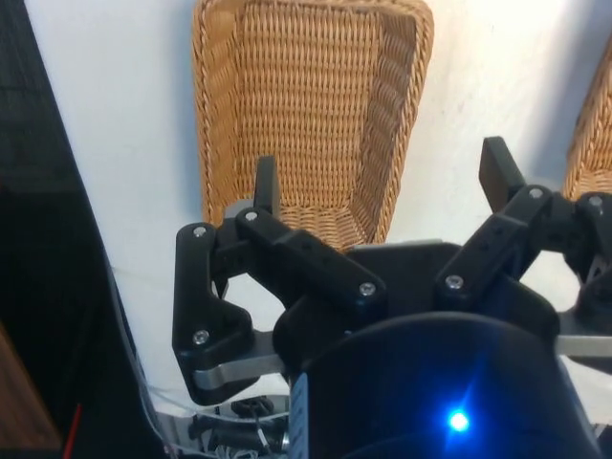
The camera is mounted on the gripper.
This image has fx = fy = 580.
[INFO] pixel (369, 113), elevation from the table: 1.5 centimetres
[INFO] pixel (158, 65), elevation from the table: 0.0 centimetres
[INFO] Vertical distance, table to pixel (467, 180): 0.0 centimetres
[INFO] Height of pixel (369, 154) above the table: 2.2 centimetres
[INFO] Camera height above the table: 52.3 centimetres
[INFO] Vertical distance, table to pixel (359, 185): 1.7 centimetres
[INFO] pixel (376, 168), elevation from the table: 3.9 centimetres
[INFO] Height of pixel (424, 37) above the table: 6.1 centimetres
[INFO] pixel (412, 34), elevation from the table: 5.4 centimetres
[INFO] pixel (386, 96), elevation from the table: 3.4 centimetres
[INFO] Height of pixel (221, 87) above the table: 3.9 centimetres
